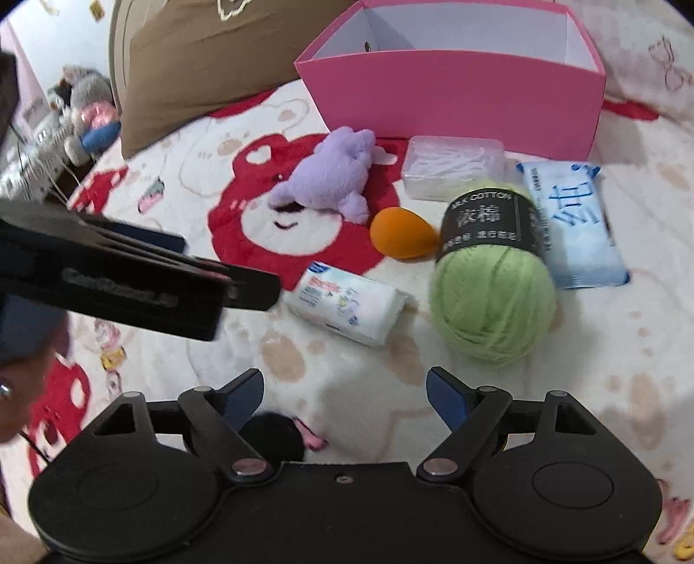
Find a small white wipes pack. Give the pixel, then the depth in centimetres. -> 347,306, 23.9 centimeters
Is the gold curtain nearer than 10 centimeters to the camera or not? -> Not in frame
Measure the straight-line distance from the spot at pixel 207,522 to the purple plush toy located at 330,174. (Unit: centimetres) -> 29.3 centimeters
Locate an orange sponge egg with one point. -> 401,233
